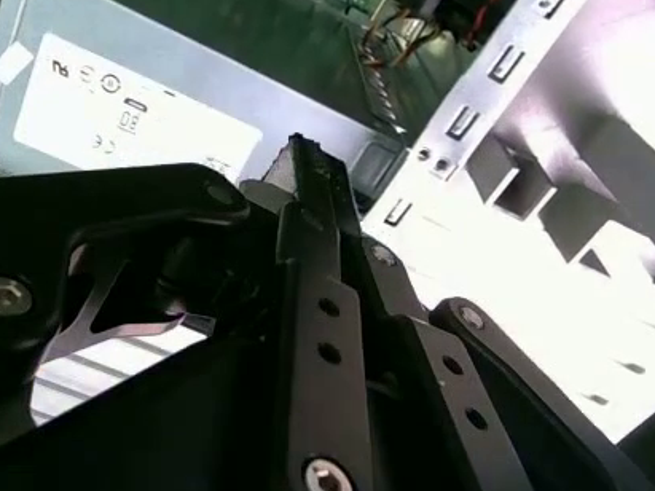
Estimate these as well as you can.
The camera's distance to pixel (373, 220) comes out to 22 centimeters.
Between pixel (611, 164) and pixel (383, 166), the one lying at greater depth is pixel (611, 164).
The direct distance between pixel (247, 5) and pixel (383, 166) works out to 10 centimeters.
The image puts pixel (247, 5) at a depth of 27 centimeters.
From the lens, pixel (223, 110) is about 21 centimeters away.
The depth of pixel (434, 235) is 43 centimeters.
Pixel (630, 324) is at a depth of 49 centimeters.
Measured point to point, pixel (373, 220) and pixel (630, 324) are 34 centimeters apart.
